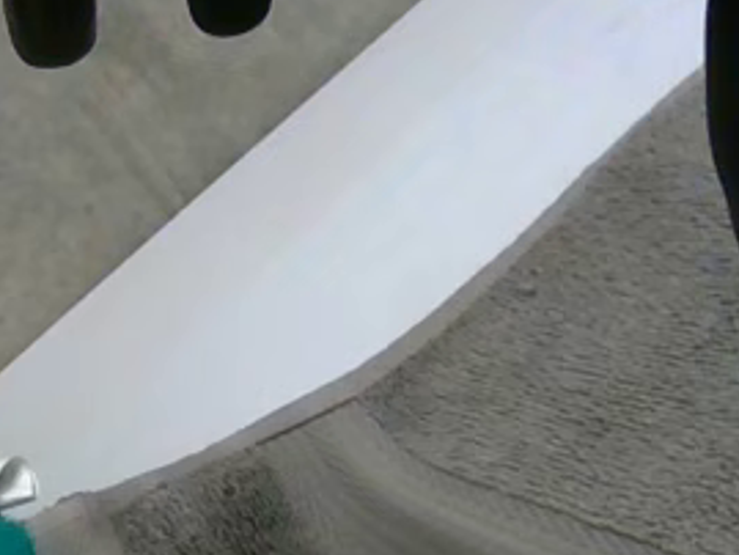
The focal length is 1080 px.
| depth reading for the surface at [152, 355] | 50.3 cm |
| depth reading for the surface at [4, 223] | 62.1 cm |
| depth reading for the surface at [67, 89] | 63.5 cm |
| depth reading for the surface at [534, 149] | 44.9 cm |
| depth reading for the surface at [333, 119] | 64.7 cm |
